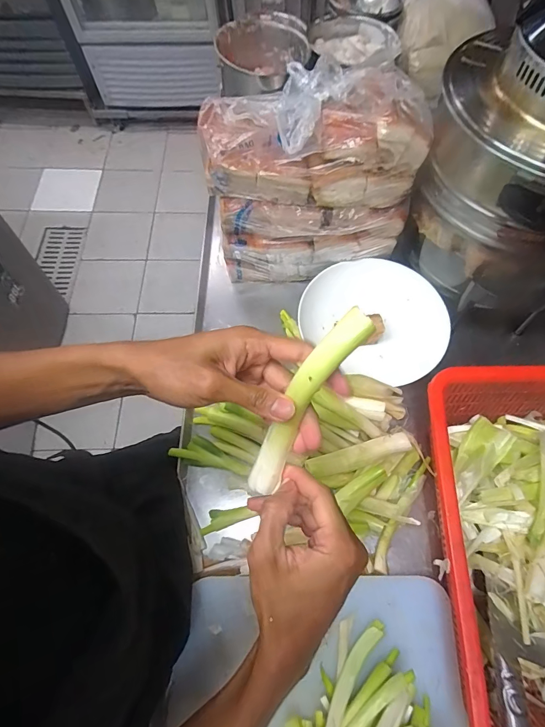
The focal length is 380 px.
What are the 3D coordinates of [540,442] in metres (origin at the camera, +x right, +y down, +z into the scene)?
(0.379, 0.114, 0.488)

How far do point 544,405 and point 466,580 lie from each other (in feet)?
0.984

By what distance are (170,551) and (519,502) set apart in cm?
43.3

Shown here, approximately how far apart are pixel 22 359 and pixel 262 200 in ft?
1.346

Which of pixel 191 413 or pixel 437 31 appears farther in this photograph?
pixel 437 31

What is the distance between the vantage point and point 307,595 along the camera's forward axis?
23.3 centimetres

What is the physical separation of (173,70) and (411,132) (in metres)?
2.065

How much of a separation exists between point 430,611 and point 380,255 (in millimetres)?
562

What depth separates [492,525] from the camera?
1.438 ft

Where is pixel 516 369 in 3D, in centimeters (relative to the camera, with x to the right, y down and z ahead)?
(31.9, 1.1, 46.4)

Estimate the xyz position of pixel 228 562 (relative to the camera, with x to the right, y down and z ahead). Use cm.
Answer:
(-5.6, 27.2, 49.0)

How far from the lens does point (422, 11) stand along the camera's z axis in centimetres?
88.4

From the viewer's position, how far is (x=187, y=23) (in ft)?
6.529

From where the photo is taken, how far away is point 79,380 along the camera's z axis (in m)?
0.297

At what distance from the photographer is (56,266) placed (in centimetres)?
206.4

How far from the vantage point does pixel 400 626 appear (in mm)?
428

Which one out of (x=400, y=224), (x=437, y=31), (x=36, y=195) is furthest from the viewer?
(x=36, y=195)

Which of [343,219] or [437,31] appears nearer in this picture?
[343,219]

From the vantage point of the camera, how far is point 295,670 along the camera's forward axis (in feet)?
0.788

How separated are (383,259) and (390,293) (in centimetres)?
6.0

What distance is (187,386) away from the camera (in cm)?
25.8

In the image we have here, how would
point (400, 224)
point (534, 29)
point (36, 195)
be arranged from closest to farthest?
point (534, 29)
point (400, 224)
point (36, 195)
